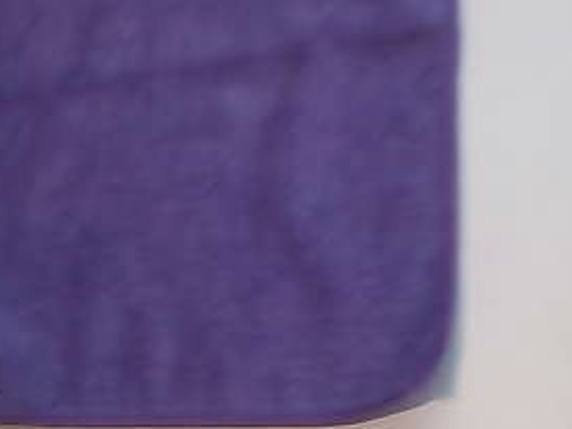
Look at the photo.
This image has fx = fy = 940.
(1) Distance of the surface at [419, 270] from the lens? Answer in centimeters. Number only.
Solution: 35.0
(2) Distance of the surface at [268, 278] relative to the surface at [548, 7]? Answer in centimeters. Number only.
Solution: 15.1
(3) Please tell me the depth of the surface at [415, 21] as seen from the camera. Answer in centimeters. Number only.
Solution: 38.9
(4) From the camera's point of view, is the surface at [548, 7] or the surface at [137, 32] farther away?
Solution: surface at [137, 32]
